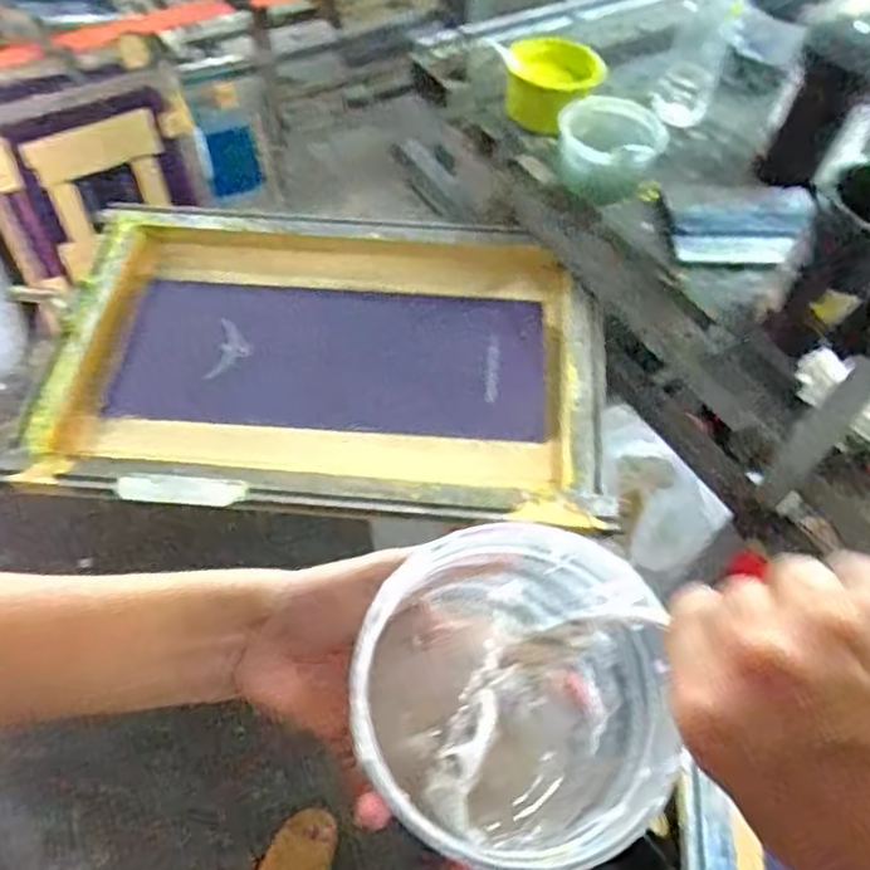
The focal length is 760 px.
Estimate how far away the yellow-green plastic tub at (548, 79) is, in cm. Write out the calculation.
Endpoints: (506, 76), (606, 76)
True size ≈ 12.5 cm
Apparent size = 606 - 506 = 100 px
Depth = focal length * true size / apparent size = 760 * 12.5 / 100 = 95.0 cm
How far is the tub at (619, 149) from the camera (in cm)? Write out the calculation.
Endpoints: (557, 144), (667, 144)
True size ≈ 13.0 cm
Apparent size = 667 - 557 = 110 px
Depth = focal length * true size / apparent size = 760 * 13.0 / 110 = 89.8 cm
